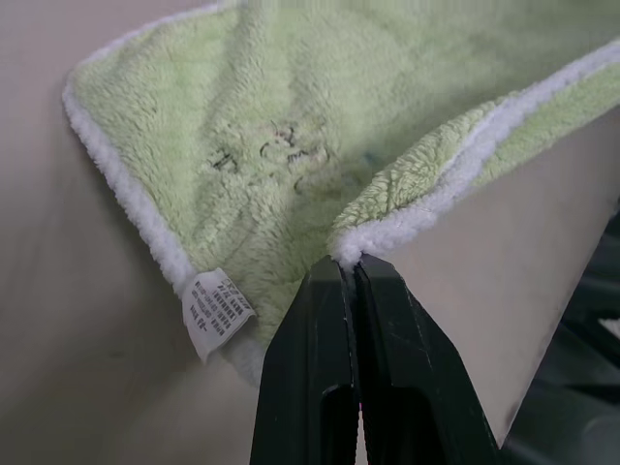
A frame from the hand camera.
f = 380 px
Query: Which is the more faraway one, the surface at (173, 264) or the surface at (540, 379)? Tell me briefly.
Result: The surface at (540, 379) is the farther one.
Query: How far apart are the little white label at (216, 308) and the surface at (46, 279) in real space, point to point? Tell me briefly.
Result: Close to 6.8 cm.
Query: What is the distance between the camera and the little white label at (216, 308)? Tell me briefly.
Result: Approximately 10.8 cm.
